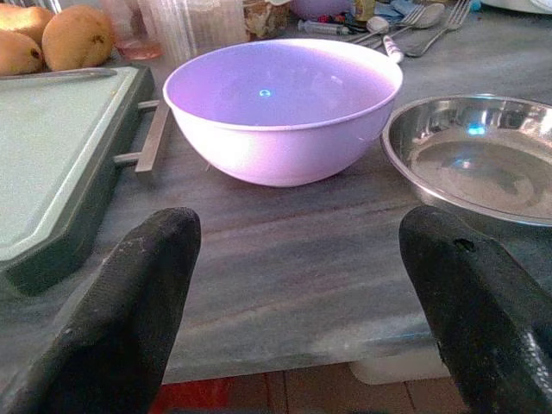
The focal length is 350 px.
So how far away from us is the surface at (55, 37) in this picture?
Its depth is about 37.2 cm.
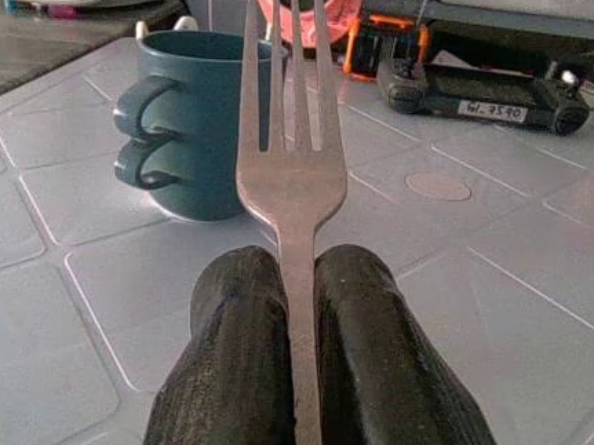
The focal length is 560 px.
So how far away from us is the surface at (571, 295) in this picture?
Its depth is about 29.6 cm.
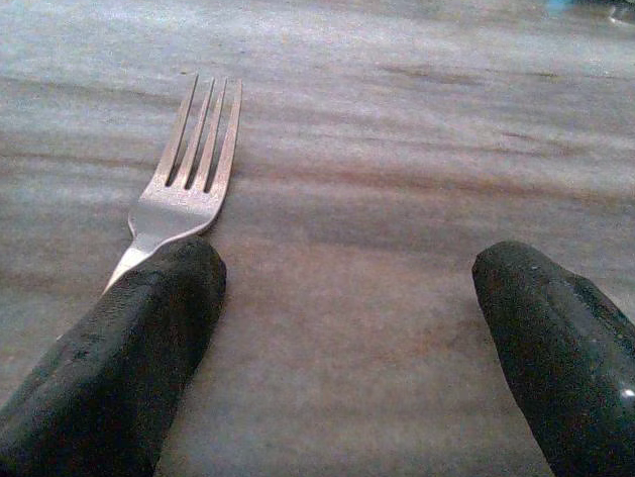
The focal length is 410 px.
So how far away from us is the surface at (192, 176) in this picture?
Its depth is about 12.1 cm.
